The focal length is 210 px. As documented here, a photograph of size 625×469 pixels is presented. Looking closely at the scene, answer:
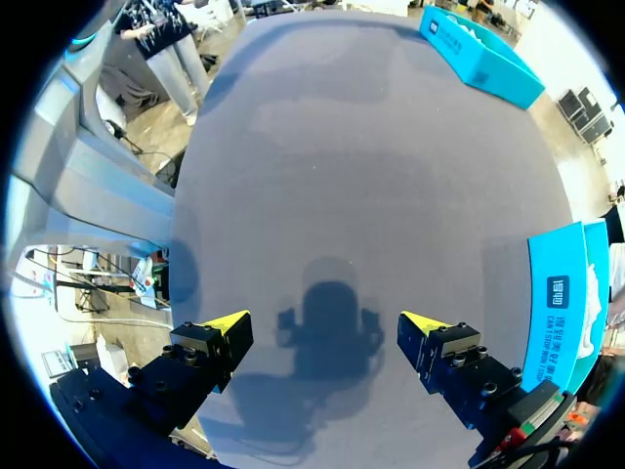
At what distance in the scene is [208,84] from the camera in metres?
1.06

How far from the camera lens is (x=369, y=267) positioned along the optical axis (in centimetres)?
25.6

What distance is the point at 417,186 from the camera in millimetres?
273

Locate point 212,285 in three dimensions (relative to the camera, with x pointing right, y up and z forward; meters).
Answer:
(-0.164, -0.066, 0.259)

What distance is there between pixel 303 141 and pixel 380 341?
0.31 meters

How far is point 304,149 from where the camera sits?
290mm

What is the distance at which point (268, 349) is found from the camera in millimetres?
242

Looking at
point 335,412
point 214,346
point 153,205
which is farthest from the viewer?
point 153,205

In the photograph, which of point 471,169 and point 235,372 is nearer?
point 235,372

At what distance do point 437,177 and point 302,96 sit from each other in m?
0.28

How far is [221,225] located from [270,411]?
29.5cm

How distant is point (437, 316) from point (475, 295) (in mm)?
74

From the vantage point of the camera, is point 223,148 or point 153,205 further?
point 153,205

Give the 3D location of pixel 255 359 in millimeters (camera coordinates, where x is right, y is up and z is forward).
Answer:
(-98, -165, 239)

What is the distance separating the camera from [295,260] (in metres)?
0.26

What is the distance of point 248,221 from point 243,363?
206 millimetres

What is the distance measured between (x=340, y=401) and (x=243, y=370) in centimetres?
14.5

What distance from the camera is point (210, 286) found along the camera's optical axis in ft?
0.85

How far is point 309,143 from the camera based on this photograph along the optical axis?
0.957 feet

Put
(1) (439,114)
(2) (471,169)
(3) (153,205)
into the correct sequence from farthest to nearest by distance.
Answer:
(3) (153,205), (1) (439,114), (2) (471,169)

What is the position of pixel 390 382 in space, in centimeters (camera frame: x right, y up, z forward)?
(8.9, -19.8, 22.6)

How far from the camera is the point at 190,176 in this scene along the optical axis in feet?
0.96

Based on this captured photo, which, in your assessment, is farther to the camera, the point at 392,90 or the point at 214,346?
the point at 392,90
